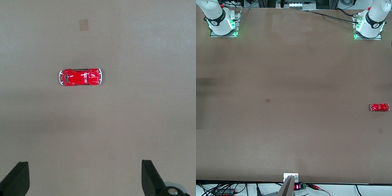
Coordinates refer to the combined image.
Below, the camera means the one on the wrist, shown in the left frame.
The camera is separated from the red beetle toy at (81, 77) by 20in.
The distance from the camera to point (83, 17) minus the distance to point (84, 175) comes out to -4in.
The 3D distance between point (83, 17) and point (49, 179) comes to 20in.
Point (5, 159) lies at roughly 23in from the camera.
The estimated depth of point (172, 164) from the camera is 23in.
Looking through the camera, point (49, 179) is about 24in away.
